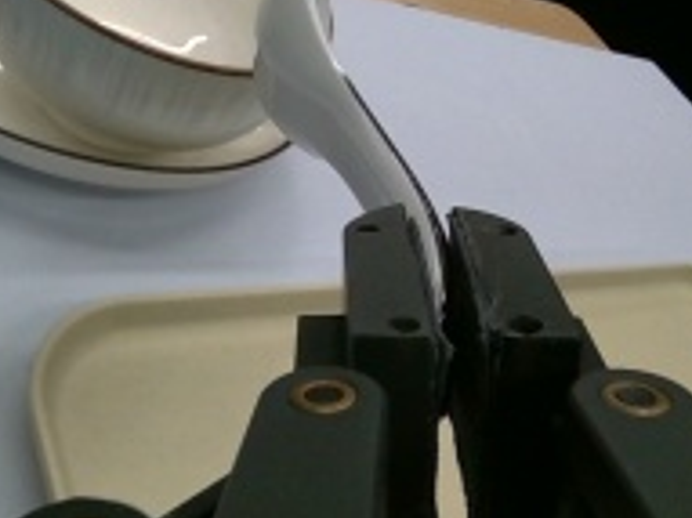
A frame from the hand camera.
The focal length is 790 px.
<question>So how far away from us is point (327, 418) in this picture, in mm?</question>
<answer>70 mm</answer>
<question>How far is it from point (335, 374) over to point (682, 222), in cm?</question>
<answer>46.7 cm</answer>
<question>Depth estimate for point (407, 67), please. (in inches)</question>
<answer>17.6 in</answer>
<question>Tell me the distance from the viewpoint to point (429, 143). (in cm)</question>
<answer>40.5 cm</answer>
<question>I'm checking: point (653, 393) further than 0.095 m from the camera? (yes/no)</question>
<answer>no</answer>
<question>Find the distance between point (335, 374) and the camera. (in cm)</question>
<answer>7.6 cm</answer>
